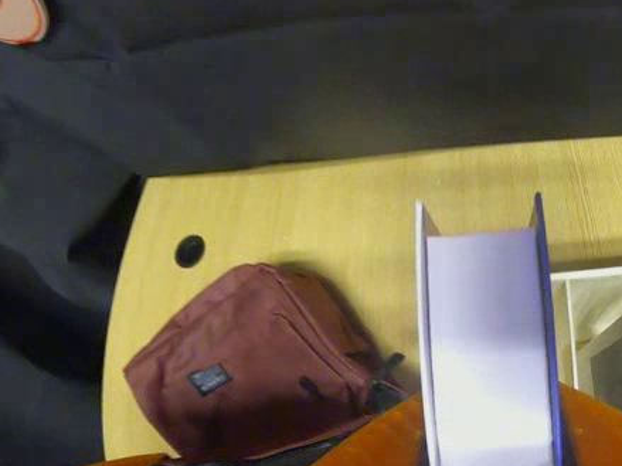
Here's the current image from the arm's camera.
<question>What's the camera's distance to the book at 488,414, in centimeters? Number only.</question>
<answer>10.9</answer>
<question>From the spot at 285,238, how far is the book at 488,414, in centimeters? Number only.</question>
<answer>50.2</answer>
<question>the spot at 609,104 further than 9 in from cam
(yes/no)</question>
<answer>Yes</answer>
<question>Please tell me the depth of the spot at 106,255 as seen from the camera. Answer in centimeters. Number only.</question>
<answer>76.7</answer>
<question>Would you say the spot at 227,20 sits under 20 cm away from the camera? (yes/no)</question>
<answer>No</answer>
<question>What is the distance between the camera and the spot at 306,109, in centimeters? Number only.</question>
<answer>44.0</answer>
